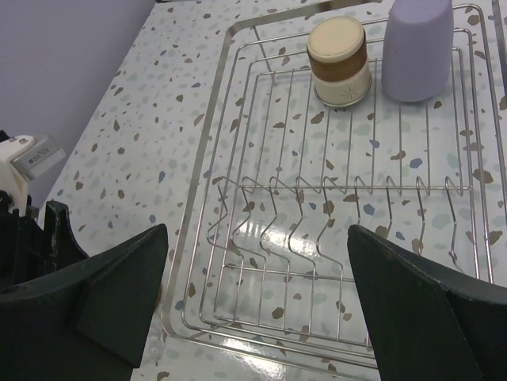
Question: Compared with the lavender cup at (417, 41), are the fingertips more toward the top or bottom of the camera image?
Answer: bottom

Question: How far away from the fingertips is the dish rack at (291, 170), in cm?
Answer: 29.9

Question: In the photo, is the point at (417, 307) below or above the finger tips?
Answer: below

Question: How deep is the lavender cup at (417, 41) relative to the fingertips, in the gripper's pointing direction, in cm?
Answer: 23.6

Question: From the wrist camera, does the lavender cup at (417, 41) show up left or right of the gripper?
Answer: right

